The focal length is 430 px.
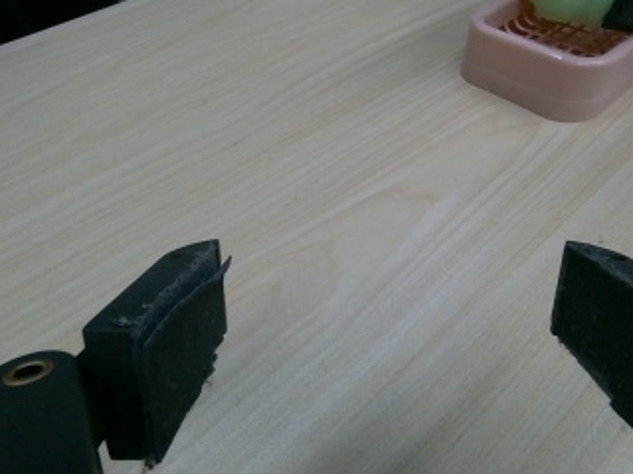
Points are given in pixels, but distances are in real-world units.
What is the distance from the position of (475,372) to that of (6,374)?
0.137m

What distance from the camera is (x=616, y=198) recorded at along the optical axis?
0.619 feet

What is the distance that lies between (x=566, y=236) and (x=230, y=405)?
0.511 feet

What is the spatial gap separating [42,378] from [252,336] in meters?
0.111

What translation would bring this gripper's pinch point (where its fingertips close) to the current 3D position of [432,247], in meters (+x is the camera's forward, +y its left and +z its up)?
(0.075, -0.032, 0.003)

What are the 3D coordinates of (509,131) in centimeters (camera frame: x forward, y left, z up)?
(22.5, -10.5, 5.8)

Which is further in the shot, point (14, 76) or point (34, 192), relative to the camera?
point (14, 76)

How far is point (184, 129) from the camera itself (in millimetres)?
261

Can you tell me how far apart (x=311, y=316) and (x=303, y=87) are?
0.160m

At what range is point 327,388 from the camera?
0.157 meters

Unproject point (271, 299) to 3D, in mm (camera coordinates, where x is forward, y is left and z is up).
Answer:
(182, 18, -26)

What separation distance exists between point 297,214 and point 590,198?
13.9cm

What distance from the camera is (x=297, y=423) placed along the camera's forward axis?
151 millimetres

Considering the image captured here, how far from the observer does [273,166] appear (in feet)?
0.759

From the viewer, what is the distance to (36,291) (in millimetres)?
202

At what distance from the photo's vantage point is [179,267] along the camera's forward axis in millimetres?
84

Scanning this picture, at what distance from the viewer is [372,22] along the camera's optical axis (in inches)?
12.35

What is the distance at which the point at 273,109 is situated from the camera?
26.3 cm

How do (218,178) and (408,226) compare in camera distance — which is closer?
(408,226)

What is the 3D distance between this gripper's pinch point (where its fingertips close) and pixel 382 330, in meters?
0.062

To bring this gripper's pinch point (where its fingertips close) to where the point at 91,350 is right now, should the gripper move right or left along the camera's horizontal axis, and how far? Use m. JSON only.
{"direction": "left", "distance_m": 0.053}

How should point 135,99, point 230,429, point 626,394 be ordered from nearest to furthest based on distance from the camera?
point 626,394, point 230,429, point 135,99

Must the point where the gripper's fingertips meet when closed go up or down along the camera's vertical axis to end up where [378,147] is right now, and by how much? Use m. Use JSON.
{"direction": "up", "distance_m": 0.056}

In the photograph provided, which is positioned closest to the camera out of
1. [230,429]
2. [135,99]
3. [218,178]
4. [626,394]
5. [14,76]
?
[626,394]

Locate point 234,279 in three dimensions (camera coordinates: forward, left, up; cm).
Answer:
(19.2, 3.5, -1.9)

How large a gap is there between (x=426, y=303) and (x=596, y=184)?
107 millimetres
